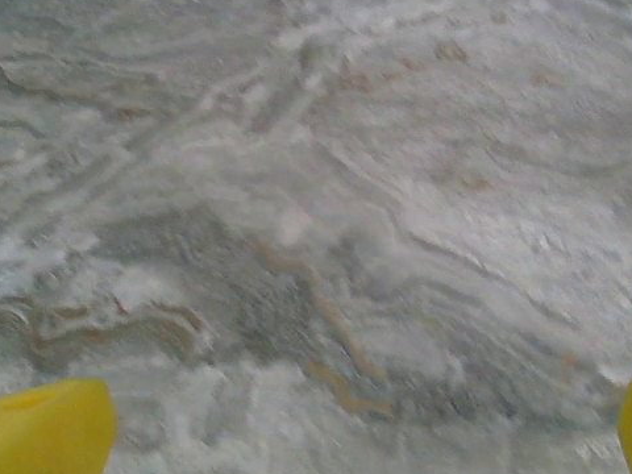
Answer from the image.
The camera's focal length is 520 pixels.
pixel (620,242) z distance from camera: 15.8 cm
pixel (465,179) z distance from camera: 18.0 cm
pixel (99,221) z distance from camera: 19.4 cm
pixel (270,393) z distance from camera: 14.9 cm
